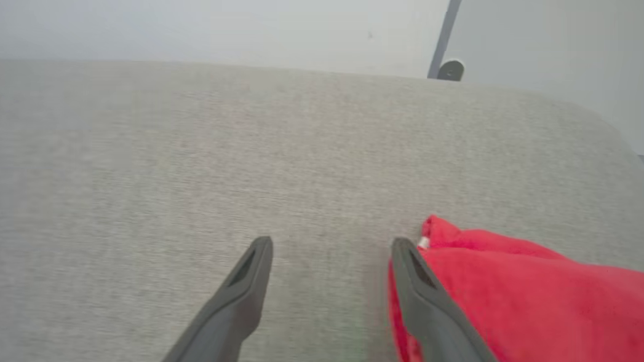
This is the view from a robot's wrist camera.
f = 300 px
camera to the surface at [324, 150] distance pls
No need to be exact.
About 24 cm.
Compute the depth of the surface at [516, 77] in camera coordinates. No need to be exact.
About 50 cm.
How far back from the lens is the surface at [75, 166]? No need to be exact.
About 22 cm.
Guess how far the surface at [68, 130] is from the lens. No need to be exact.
About 24 cm.
